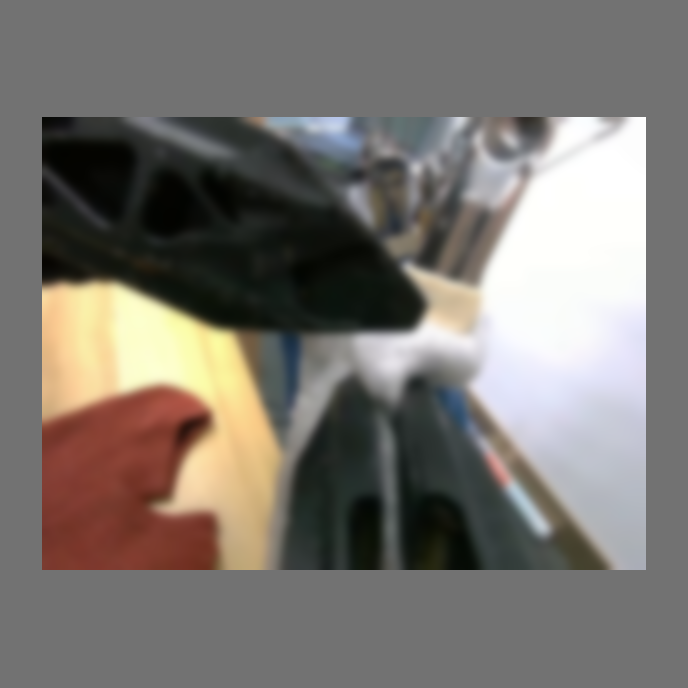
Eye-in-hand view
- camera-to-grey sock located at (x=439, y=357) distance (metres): 0.08
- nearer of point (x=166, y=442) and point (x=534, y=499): point (x=166, y=442)
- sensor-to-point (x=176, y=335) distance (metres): 0.34
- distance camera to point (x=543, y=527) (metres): 0.86
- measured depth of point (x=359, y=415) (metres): 0.07
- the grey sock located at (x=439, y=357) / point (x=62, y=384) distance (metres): 0.31
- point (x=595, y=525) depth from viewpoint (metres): 0.79
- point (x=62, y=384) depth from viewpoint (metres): 0.28
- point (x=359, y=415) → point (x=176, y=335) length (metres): 0.31
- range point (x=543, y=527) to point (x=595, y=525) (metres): 0.11
